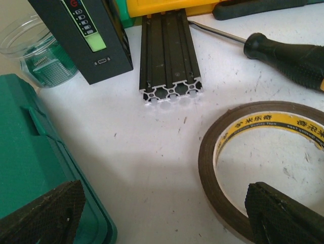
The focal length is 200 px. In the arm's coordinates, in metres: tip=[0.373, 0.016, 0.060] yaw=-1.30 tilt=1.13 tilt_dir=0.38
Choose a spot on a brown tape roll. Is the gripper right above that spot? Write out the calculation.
Brown tape roll: at (267, 115)
Where the gripper would land: (185, 219)
Error right in the image ≈ 0.070 m
Error up in the image ≈ 0.062 m
Image right, in the arm's axes = (cos(yaw), sin(yaw)) = (cos(-1.30), sin(-1.30)) = (0.267, -0.964)
Image up, in the arm's axes = (-sin(yaw), cos(yaw)) = (0.964, 0.267)
Move = error right × image right + error up × image up = 0.070 × (0.267, -0.964) + 0.062 × (0.964, 0.267) = (0.078, -0.051) m
Target = tip + move = (0.373, 0.016) + (0.078, -0.051) = (0.451, -0.035) m
Length of the move = √(0.078² + (-0.051)²) = 0.093 m
Lined up (within 0.02 m)? 0.093 ≥ 0.02, so no
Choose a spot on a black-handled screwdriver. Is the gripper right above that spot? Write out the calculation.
Black-handled screwdriver: at (289, 56)
Where the gripper would land: (185, 219)
Error right in the image ≈ 0.102 m
Error up in the image ≈ 0.115 m
Image right, in the arm's axes = (cos(yaw), sin(yaw)) = (cos(-1.30), sin(-1.30)) = (0.267, -0.964)
Image up, in the arm's axes = (-sin(yaw), cos(yaw)) = (0.964, 0.267)
Move = error right × image right + error up × image up = 0.102 × (0.267, -0.964) + 0.115 × (0.964, 0.267) = (0.138, -0.068) m
Target = tip + move = (0.373, 0.016) + (0.138, -0.068) = (0.511, -0.052) m
Length of the move = √(0.138² + (-0.068)²) = 0.154 m
Lined up (within 0.02 m)? 0.154 ≥ 0.02, so no
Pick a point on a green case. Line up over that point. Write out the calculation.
Green case: at (31, 167)
Where the gripper would land: (185, 219)
Error right in the image ≈ -0.098 m
Error up in the image ≈ 0.027 m
Image right, in the arm's axes = (cos(yaw), sin(yaw)) = (cos(-1.30), sin(-1.30)) = (0.267, -0.964)
Image up, in the arm's axes = (-sin(yaw), cos(yaw)) = (0.964, 0.267)
Move = error right × image right + error up × image up = -0.098 × (0.267, -0.964) + 0.027 × (0.964, 0.267) = (0.000, 0.102) m
Target = tip + move = (0.373, 0.016) + (0.000, 0.102) = (0.373, 0.118) m
Length of the move = √(0.000² + 0.102²) = 0.102 m
Lined up already (within 0.02 m)? 0.102 ≥ 0.02, so no
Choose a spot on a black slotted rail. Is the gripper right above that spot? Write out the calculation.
Black slotted rail: at (170, 56)
Where the gripper would land: (185, 219)
Error right in the image ≈ -0.002 m
Error up in the image ≈ 0.158 m
Image right, in the arm's axes = (cos(yaw), sin(yaw)) = (cos(-1.30), sin(-1.30)) = (0.267, -0.964)
Image up, in the arm's axes = (-sin(yaw), cos(yaw)) = (0.964, 0.267)
Move = error right × image right + error up × image up = -0.002 × (0.267, -0.964) + 0.158 × (0.964, 0.267) = (0.152, 0.044) m
Target = tip + move = (0.373, 0.016) + (0.152, 0.044) = (0.525, 0.060) m
Length of the move = √(0.152² + 0.044²) = 0.158 m
Lined up (within 0.02 m)? 0.158 ≥ 0.02, so no
